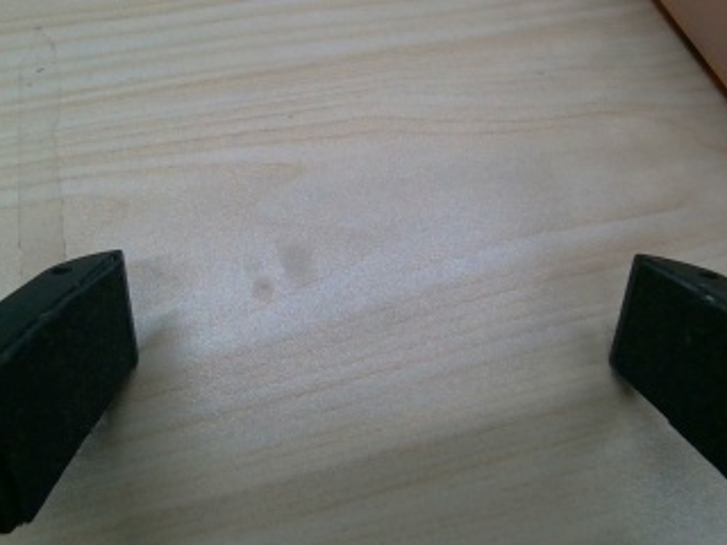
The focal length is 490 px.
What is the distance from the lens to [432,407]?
0.094 meters

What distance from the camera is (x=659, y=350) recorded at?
7.9cm

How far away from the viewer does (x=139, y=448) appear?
0.289 feet

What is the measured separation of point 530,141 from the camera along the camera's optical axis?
0.121 meters

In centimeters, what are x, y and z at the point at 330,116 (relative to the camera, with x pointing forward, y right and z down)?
(12.1, -0.8, -3.8)

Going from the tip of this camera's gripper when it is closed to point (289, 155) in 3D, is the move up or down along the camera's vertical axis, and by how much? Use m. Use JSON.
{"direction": "up", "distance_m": 0.030}

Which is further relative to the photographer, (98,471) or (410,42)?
(410,42)

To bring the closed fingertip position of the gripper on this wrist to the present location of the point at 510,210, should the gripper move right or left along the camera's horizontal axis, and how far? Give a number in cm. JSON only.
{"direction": "right", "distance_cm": 2.8}

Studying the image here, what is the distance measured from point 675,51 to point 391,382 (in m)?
0.119

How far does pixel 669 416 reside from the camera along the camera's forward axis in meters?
0.078

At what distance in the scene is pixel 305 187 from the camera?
11.2cm

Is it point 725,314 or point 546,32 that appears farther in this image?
point 546,32

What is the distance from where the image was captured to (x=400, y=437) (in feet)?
0.301

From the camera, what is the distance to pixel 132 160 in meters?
0.113

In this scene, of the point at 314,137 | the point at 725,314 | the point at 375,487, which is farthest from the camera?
the point at 314,137

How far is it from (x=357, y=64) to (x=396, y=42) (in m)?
0.013

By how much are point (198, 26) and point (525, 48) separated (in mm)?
88

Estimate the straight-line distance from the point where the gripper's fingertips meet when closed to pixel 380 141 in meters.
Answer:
0.034

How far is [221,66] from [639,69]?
0.358ft

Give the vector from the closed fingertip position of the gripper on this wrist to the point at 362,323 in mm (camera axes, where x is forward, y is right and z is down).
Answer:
(-12, -5, 8)

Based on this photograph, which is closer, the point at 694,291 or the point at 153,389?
the point at 694,291

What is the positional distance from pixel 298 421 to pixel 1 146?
0.314 feet

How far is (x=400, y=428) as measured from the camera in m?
0.093

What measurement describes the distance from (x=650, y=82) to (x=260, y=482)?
0.134 metres

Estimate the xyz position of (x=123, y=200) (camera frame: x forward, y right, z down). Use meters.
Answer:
(0.108, -0.054, -0.016)

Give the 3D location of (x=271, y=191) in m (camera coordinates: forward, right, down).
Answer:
(0.111, -0.021, -0.018)

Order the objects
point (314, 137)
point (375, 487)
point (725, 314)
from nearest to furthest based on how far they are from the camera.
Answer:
point (725, 314)
point (375, 487)
point (314, 137)
